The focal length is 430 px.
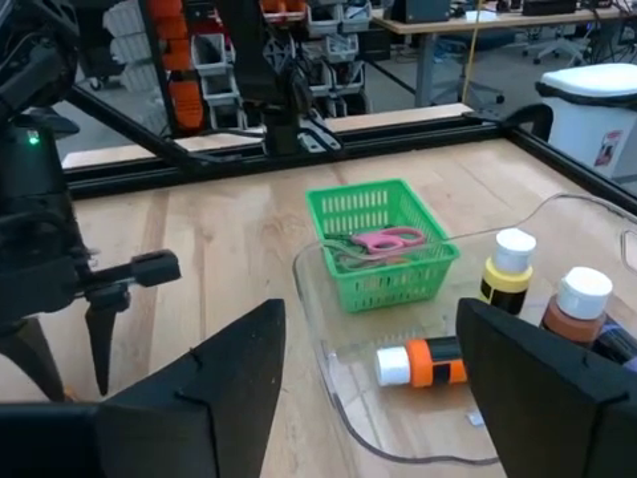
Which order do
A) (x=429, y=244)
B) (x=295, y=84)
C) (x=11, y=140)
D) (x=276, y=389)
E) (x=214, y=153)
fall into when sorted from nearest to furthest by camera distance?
(x=276, y=389) → (x=11, y=140) → (x=429, y=244) → (x=295, y=84) → (x=214, y=153)

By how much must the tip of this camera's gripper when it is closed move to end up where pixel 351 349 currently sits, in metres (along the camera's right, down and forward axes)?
(0.014, 0.075, 0.252)

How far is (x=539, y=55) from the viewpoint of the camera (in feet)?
14.290

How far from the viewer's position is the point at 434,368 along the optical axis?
30.3cm

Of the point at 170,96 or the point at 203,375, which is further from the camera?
the point at 170,96

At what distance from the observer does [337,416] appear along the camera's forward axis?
1.020 feet

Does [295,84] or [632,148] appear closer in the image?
[295,84]

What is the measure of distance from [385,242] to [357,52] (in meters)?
2.069

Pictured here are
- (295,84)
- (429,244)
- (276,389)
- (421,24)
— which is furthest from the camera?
(421,24)

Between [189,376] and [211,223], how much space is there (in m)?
0.487

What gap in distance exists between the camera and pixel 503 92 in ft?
11.573

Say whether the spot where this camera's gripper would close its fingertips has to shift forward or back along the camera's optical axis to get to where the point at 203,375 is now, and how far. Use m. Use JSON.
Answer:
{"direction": "back", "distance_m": 0.043}

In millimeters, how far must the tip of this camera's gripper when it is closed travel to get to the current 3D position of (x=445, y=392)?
248

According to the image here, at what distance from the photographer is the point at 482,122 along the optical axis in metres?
0.719

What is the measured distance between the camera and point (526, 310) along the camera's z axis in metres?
0.386

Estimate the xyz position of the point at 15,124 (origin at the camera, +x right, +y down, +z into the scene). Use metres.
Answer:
(-0.195, -0.074, 0.278)

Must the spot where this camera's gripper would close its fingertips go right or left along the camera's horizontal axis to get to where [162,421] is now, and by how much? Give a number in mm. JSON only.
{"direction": "left", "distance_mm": 30}

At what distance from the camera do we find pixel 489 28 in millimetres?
2148

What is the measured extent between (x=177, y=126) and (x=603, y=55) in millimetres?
2786

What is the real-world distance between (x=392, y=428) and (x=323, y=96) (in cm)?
226.6

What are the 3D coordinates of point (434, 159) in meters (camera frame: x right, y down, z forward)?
(0.177, -0.120, 0.651)

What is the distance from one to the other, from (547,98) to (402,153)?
1575mm

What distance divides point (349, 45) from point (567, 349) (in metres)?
2.369

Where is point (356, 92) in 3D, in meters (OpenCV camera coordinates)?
(0.213, -0.820, 2.396)

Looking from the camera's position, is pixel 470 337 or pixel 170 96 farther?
pixel 170 96

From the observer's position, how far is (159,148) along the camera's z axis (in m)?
0.598

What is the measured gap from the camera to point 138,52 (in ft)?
8.578
